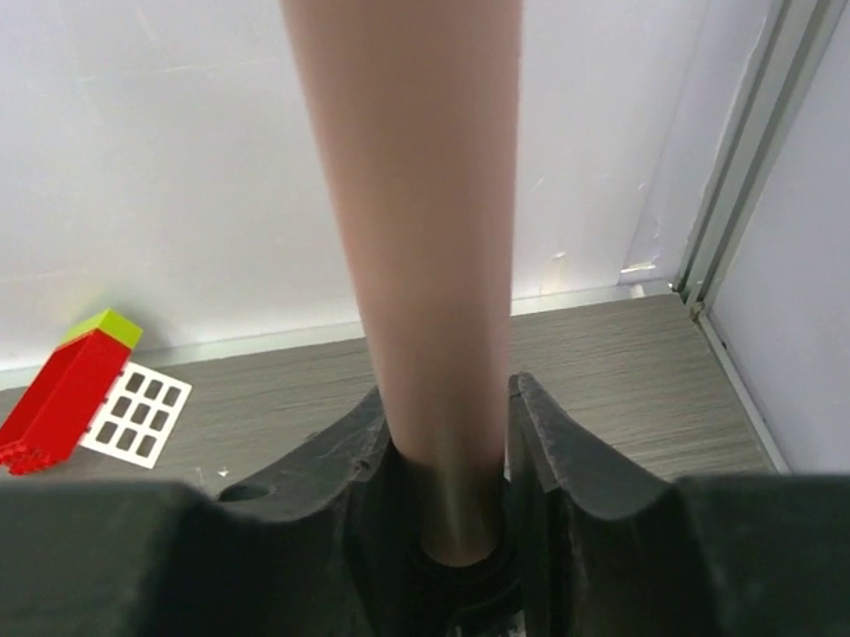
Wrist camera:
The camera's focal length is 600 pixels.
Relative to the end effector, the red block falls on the left.
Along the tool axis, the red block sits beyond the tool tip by 122mm.
